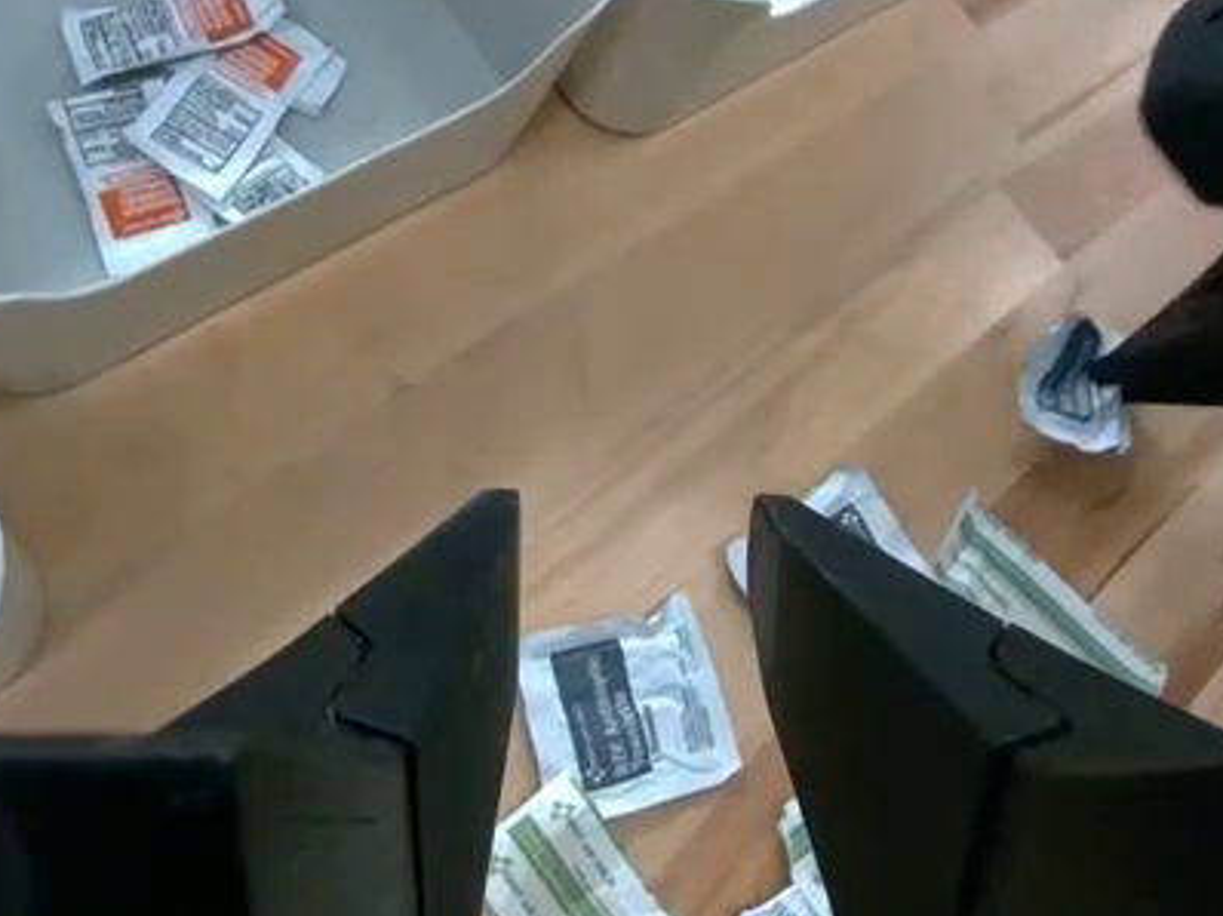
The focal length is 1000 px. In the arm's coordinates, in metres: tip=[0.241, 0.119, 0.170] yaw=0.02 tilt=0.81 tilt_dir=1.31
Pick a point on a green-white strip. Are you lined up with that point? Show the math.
Green-white strip: pixel (560, 877)
Going straight down, the gripper lands at: (411, 714)
Error right in the picture ≈ 0.040 m
Error up in the picture ≈ -0.039 m
Picture right, in the arm's axes = (cos(yaw), sin(yaw)) = (cos(0.02), sin(0.02)) = (1.000, 0.020)
Picture up, in the arm's axes = (-sin(yaw), cos(yaw)) = (-0.020, 1.000)
Move = error right · picture right + error up · picture up = 0.040 · (1.000, 0.020) + (-0.039) · (-0.020, 1.000) = (0.041, -0.038) m
Target = tip + move = (0.241, 0.119) + (0.041, -0.038) = (0.282, 0.081) m
Length of the move = √(0.041² + (-0.038)²) = 0.056 m
Lined up (within 0.02 m)? 0.056 ≥ 0.02, so no
